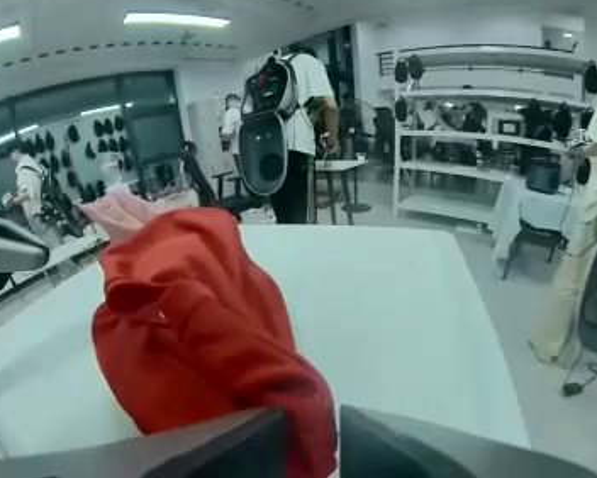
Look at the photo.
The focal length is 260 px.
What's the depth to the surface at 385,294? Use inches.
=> The depth is 12.2 in.
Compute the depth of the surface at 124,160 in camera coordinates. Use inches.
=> About 147.9 in from the camera.
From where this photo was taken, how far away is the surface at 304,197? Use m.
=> Maybe 1.681 m.
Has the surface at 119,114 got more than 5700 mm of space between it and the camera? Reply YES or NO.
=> NO
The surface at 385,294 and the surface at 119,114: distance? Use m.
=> Somewhere around 4.899 m.
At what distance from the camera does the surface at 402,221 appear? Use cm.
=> 291.7 cm or so.
